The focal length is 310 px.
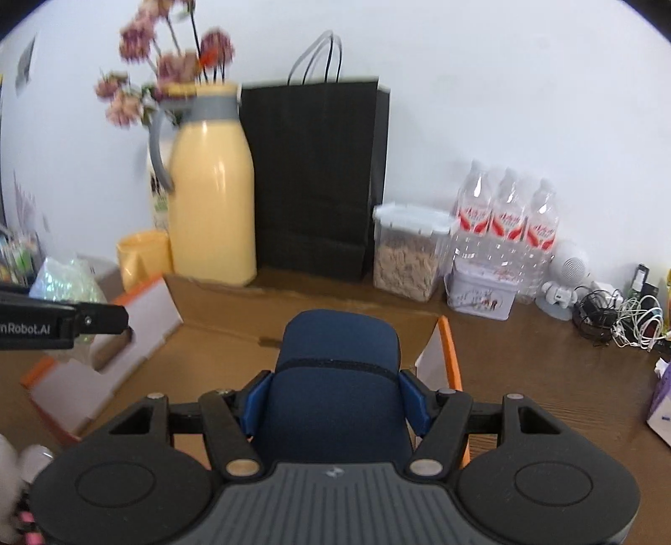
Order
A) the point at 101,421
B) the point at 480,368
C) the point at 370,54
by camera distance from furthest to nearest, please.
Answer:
the point at 370,54 → the point at 480,368 → the point at 101,421

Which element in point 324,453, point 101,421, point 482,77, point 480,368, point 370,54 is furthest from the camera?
point 370,54

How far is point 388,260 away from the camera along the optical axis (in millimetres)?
463

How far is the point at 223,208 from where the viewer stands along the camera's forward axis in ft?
1.31

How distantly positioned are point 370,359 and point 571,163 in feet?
1.82

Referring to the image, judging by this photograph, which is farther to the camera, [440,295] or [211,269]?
[440,295]

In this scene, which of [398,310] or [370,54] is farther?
[370,54]

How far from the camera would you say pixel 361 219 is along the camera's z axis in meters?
0.46

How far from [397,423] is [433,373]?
0.17 meters

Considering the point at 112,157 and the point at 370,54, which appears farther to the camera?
the point at 112,157

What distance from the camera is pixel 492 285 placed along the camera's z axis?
0.42m

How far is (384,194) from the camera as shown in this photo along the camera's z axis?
54.6 cm

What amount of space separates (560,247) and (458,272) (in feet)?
0.72

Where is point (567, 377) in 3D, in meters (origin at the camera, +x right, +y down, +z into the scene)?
(0.306, 0.098, 0.322)

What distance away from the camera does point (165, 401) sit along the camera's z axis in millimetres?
80

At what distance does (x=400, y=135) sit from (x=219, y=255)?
1.201 feet

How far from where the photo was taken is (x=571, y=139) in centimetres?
37.4

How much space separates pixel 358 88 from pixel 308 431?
442mm

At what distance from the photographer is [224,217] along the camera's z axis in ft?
1.33

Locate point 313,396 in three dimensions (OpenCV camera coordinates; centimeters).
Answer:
(-0.8, 3.4, 11.0)

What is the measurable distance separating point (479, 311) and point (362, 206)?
23.7 centimetres

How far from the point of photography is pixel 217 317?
1.151ft

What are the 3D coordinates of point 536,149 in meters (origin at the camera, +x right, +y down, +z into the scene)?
(0.346, -0.266, 0.411)
